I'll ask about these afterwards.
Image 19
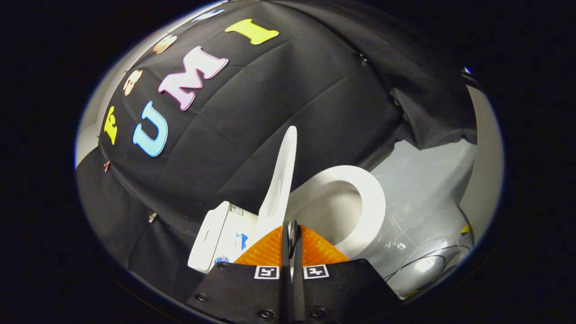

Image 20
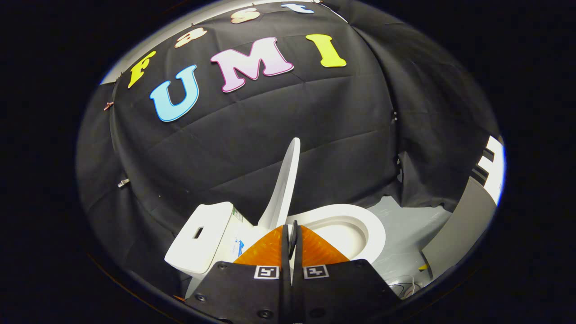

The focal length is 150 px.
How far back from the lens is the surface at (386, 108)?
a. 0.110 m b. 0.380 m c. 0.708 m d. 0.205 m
c
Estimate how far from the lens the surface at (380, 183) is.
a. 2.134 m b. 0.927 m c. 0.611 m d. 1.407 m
b
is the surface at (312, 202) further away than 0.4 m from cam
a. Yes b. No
a
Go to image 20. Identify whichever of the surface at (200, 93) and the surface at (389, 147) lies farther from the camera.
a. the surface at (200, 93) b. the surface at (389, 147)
b
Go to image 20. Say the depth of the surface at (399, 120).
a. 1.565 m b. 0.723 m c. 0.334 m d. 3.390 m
b
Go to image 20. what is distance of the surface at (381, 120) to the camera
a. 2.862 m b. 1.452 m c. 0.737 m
c
